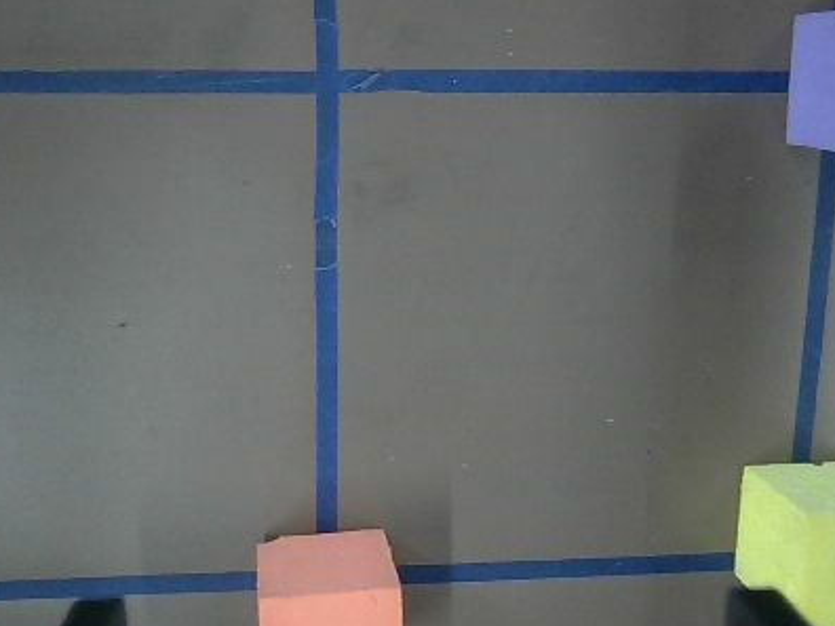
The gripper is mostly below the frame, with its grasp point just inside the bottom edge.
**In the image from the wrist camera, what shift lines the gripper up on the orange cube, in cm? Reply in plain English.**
For a straight-on approach to the orange cube, shift the end effector 2.0 centimeters left and 12.1 centimeters down.

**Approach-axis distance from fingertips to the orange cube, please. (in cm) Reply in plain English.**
The along-axis distance from the fingertips to the orange cube works out to 24.9 centimeters.

